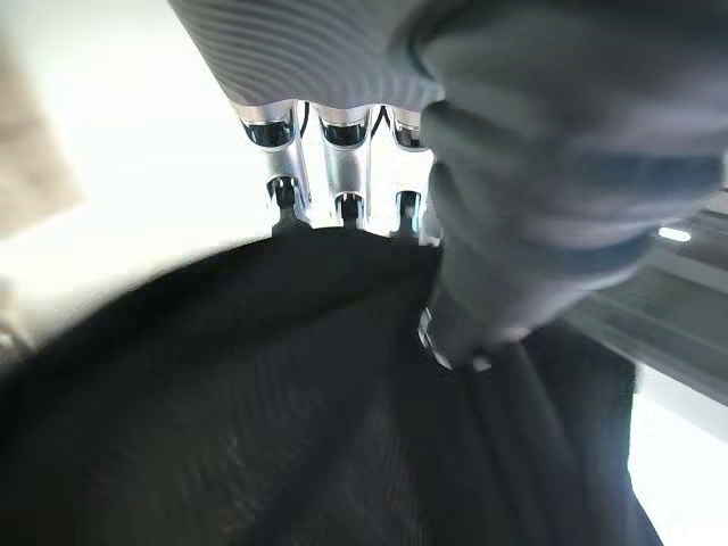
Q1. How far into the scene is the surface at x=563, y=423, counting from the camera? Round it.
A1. about 7 cm

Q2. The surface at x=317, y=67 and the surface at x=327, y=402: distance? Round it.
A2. about 6 cm

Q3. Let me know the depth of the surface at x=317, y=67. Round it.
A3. about 6 cm

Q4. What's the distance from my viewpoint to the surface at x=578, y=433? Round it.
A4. about 6 cm

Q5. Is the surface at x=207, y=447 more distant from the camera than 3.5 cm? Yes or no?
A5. yes

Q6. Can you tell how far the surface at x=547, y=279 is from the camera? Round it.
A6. about 6 cm

